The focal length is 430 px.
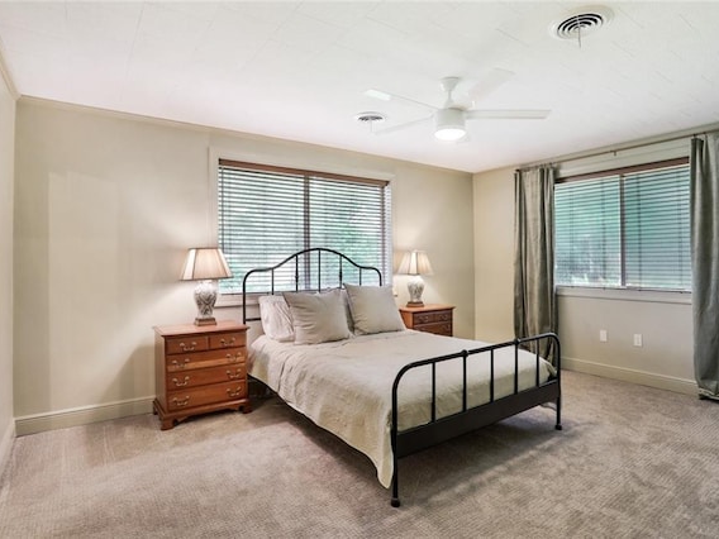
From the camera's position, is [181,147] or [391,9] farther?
[181,147]

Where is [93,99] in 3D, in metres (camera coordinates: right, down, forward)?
(-1.95, -1.25, 3.12)

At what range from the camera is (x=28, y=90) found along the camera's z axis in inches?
116

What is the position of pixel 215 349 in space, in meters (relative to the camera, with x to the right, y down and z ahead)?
(-1.12, 0.63, 3.32)

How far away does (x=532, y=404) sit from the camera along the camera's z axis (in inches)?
115

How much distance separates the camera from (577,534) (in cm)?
192

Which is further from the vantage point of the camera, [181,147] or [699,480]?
[181,147]

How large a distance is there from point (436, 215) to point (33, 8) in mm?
4292

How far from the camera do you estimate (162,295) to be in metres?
3.58

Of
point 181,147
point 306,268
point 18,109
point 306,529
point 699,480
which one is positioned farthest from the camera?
point 306,268

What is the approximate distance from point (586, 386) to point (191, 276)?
12.5 ft

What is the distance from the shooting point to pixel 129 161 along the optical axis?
3.46 metres

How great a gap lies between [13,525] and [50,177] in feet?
7.57

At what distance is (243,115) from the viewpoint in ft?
11.5

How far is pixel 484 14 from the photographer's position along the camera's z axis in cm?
208

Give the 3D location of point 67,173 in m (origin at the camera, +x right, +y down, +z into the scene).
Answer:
(-2.20, -0.72, 3.21)

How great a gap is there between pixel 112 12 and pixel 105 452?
2.57 meters

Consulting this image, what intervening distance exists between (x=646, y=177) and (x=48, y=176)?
5.31 m

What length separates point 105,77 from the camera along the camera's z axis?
2.76 m

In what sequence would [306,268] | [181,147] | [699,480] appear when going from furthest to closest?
[306,268] > [181,147] > [699,480]

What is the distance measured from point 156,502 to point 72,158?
256 centimetres

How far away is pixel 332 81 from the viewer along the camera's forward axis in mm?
2841

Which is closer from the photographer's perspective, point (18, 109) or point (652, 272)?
point (18, 109)
